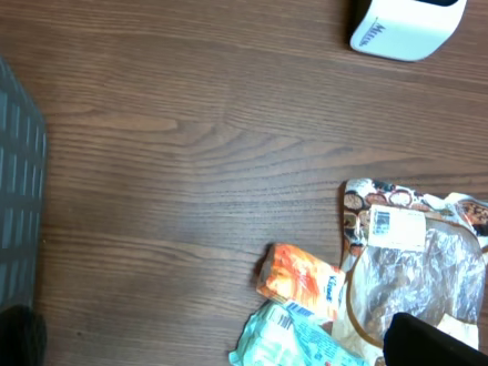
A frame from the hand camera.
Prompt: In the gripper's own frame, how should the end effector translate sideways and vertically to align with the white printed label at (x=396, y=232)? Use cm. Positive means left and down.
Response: -17.6, 10.6

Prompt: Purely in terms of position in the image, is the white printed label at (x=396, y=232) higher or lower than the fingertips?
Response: higher

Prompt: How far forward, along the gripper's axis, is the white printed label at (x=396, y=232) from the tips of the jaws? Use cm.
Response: 22.3

